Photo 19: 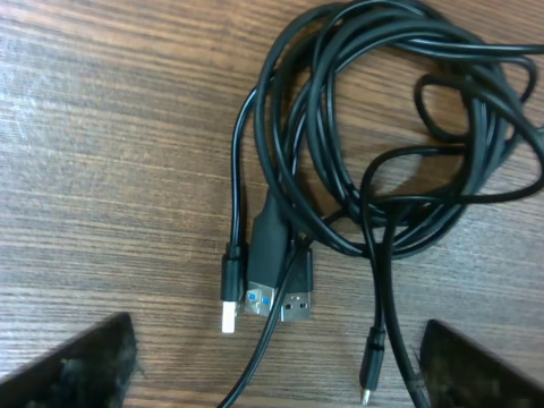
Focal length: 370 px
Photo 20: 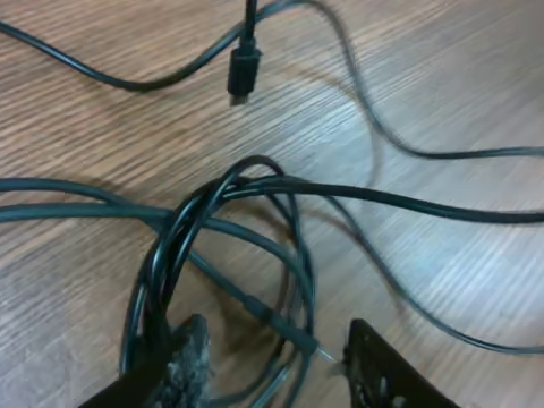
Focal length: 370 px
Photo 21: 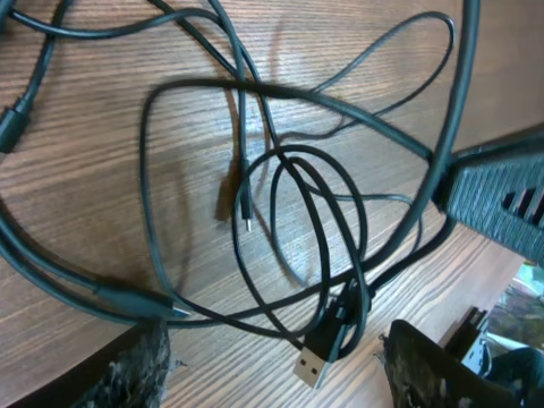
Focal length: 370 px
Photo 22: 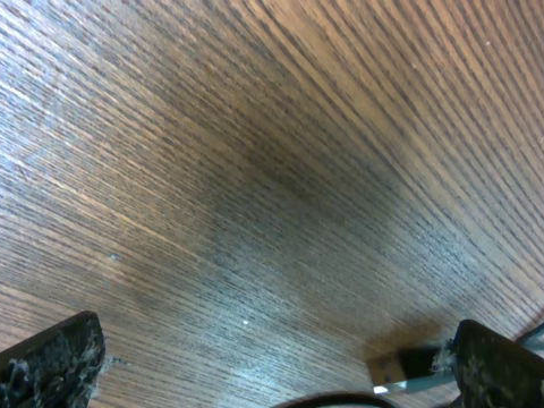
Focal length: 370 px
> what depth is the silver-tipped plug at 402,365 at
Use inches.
6.0
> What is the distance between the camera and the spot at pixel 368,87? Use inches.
3.7
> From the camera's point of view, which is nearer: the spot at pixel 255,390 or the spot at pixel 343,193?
spot at pixel 343,193
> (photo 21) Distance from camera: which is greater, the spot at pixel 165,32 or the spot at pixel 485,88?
spot at pixel 485,88
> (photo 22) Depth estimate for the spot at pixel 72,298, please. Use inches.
4.2
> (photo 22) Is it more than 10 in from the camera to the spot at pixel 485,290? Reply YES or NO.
NO.
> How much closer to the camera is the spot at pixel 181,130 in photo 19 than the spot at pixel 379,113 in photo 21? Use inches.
6.5
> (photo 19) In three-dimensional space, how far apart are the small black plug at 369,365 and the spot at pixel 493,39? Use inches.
6.0
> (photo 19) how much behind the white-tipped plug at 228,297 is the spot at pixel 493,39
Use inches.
0.9
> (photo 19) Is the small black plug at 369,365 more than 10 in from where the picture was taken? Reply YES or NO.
NO.
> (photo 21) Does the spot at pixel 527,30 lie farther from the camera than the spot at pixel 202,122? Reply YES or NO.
YES.
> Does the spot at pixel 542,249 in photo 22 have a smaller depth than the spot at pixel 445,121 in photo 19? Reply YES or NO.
YES.
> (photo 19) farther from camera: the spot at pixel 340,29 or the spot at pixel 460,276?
spot at pixel 460,276
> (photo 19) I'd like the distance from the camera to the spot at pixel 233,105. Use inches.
5.6
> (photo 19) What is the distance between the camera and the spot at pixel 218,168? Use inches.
5.6
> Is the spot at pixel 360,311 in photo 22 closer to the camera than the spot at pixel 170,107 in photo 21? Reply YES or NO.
YES.
